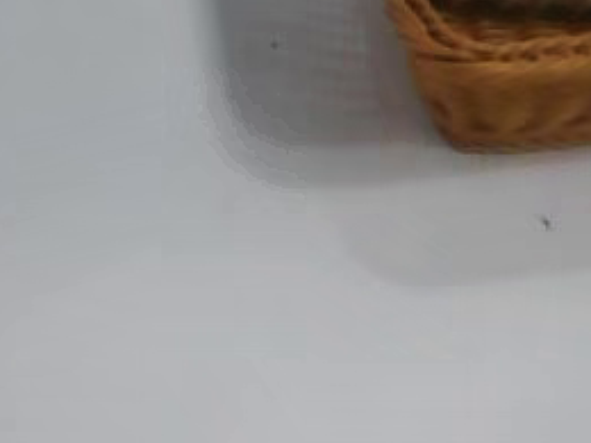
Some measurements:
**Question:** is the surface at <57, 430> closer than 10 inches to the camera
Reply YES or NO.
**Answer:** NO

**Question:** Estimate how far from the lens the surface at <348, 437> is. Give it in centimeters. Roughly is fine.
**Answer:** About 36 centimeters from the camera.

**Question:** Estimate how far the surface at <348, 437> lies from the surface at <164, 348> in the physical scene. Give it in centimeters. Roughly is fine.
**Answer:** Roughly 7 centimeters in a straight line.

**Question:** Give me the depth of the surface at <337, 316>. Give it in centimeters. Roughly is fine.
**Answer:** 39 centimeters from the camera.

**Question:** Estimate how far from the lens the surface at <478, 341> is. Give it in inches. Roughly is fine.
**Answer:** 15 inches, roughly.

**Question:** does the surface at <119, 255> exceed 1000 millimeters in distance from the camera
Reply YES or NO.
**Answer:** NO

